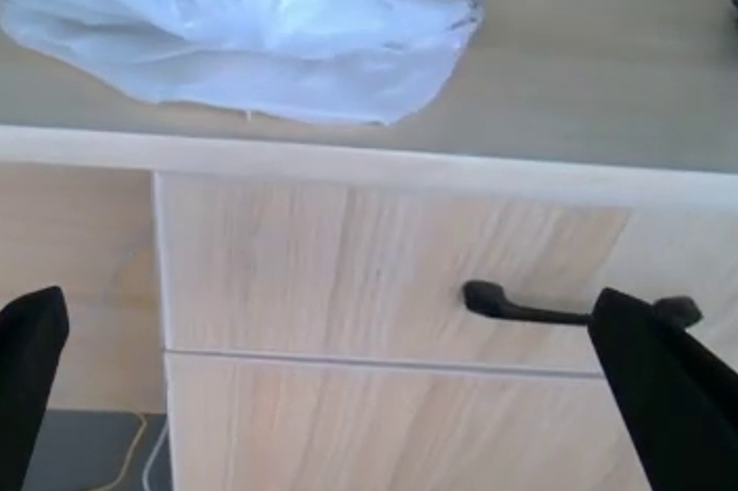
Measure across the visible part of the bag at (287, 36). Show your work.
Actual size ≈ 21.5 cm
Edge pixels: (9, 36), (471, 36)
Size in pixels = 471 - 9 = 462 px
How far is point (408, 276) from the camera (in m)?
0.340
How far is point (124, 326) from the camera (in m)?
1.051
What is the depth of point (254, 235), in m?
0.322
